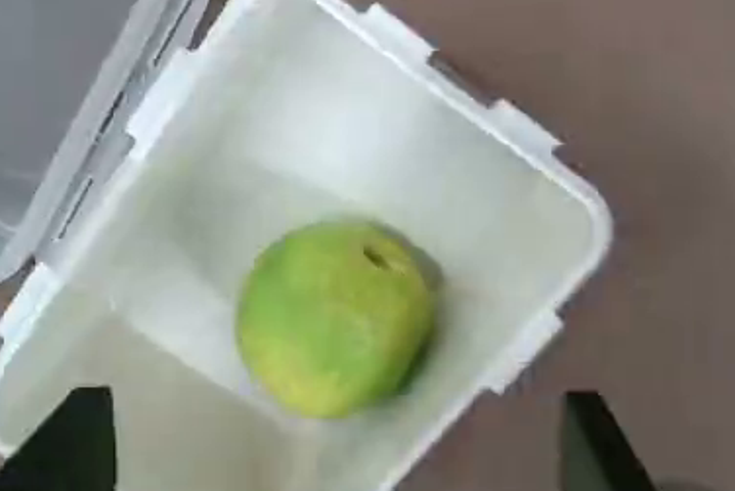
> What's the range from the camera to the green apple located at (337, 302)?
Roughly 28.6 cm.
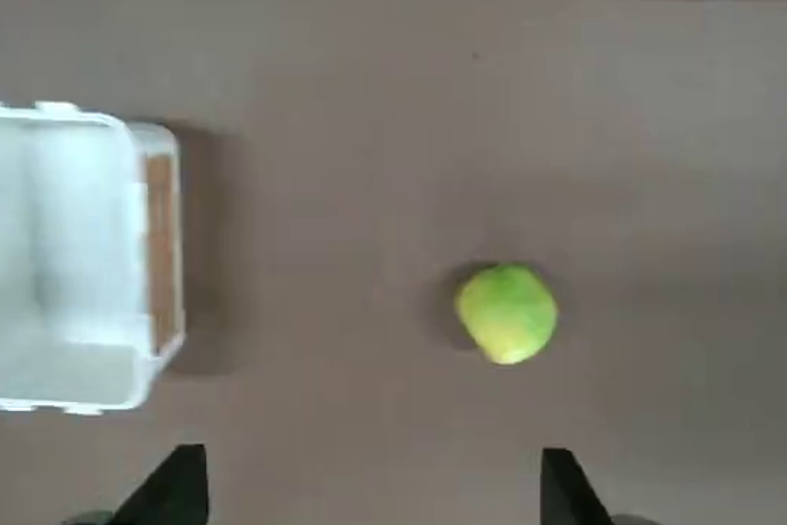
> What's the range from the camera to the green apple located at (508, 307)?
Roughly 45.5 cm.
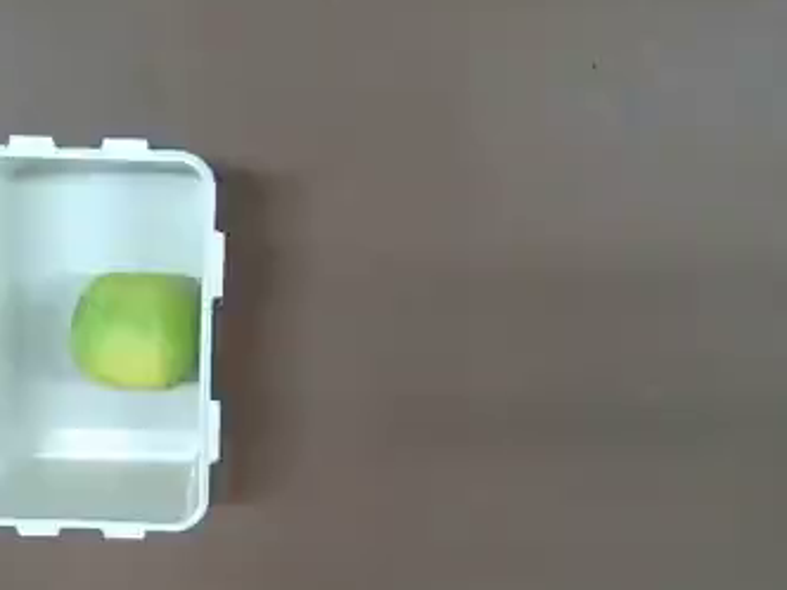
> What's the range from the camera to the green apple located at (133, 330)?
Roughly 53.4 cm.
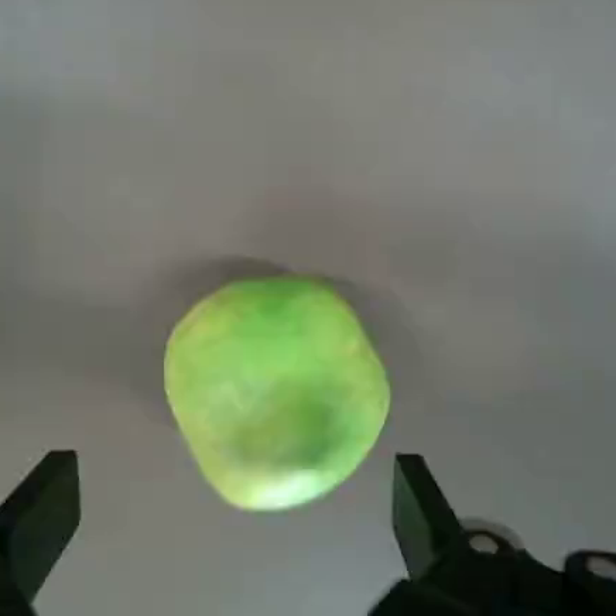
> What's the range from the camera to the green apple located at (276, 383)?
Roughly 17.4 cm.
